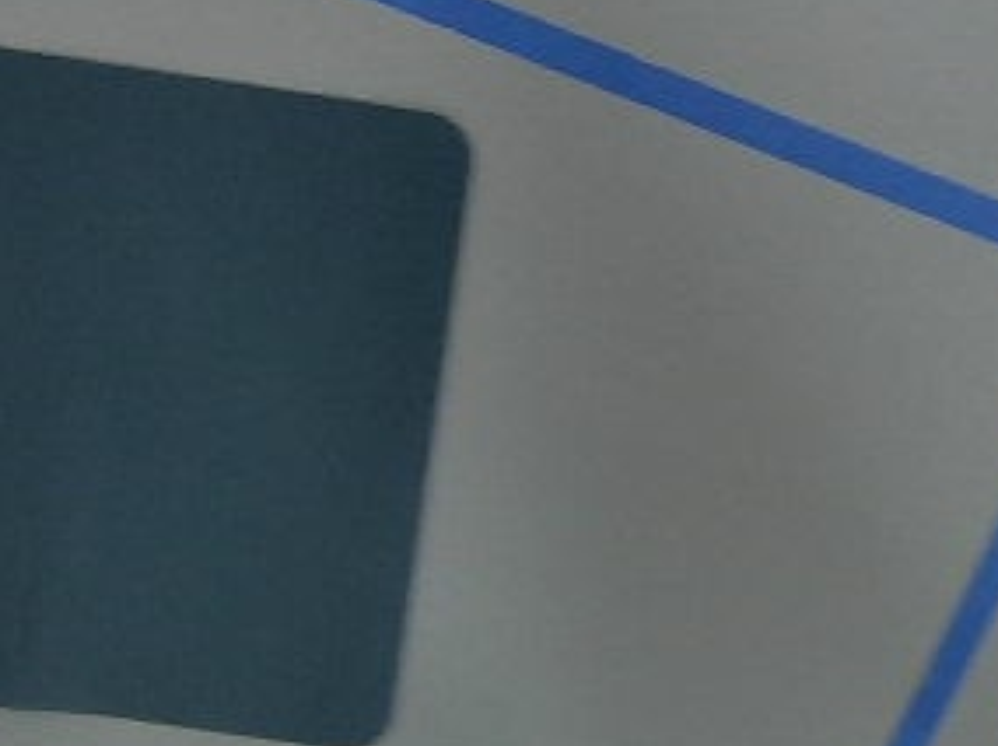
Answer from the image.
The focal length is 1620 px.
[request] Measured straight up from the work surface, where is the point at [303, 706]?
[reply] ~0.0 cm.
